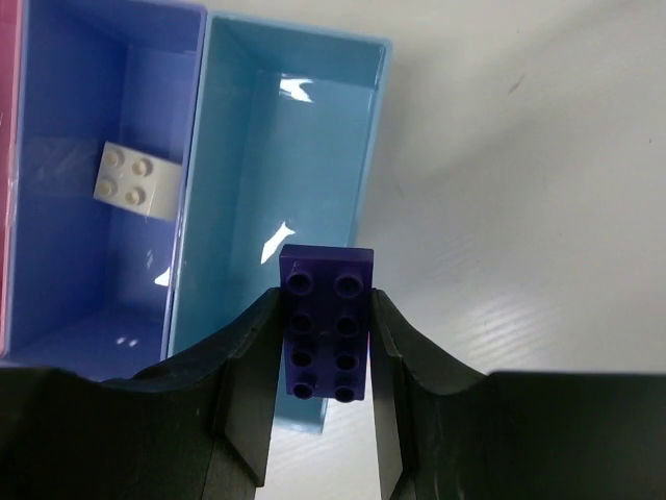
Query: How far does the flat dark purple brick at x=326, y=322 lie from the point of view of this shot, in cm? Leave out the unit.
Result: 13.6
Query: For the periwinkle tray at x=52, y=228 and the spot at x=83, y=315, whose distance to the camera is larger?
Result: spot at x=83, y=315
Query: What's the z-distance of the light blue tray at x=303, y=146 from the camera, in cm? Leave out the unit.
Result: 23.2
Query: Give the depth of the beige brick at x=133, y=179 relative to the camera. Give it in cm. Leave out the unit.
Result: 21.9
